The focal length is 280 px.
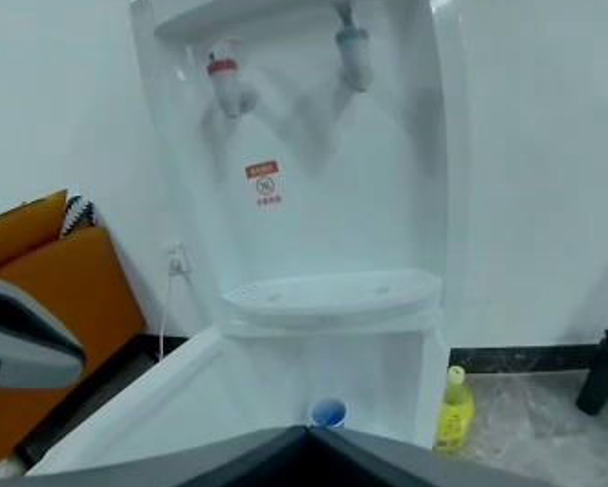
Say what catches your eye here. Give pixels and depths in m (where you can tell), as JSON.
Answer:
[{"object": "door", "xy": [145, 407]}, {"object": "yellow bottle", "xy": [455, 407], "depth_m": 0.411}, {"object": "black bottle", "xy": [607, 368]}, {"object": "blue cup", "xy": [328, 414], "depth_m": 0.471}]

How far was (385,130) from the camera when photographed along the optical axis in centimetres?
25.6

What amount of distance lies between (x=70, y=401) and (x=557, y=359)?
1.53 meters

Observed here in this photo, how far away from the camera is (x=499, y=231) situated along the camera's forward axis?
51.6 centimetres

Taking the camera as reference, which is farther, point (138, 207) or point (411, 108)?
point (138, 207)

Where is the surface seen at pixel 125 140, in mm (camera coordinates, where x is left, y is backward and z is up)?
(478, -674, 295)

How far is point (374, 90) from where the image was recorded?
247mm

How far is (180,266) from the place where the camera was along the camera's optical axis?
2.501 feet

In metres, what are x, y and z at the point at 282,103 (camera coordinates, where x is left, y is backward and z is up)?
(0.021, -0.266, 0.139)

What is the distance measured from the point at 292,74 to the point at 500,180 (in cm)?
46.2

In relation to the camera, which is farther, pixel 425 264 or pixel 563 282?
pixel 563 282

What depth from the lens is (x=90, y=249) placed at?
74.3 cm

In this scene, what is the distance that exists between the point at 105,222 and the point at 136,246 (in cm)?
14.6

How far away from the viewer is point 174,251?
0.75m

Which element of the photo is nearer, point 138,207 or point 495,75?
point 495,75

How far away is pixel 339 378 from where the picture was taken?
449 mm

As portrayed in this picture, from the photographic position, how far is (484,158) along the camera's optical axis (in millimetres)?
484

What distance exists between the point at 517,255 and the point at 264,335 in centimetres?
56.0
